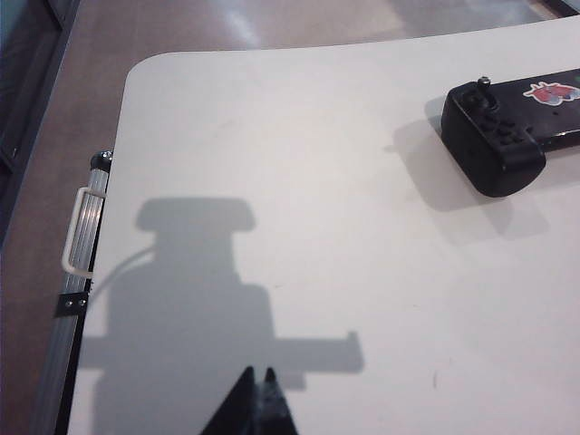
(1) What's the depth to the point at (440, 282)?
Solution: 28.7cm
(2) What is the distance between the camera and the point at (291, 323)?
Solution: 27.3cm
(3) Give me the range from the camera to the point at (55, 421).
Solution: 38.1cm
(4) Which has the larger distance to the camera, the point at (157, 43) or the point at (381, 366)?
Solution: the point at (157, 43)
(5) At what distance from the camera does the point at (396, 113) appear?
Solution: 40.2cm
